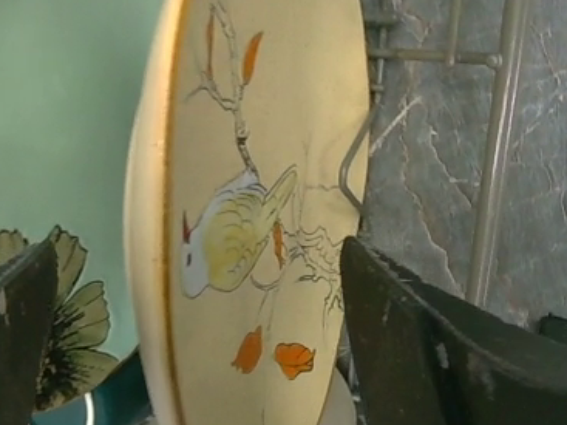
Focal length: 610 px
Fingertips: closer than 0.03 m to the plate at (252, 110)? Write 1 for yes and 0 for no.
0
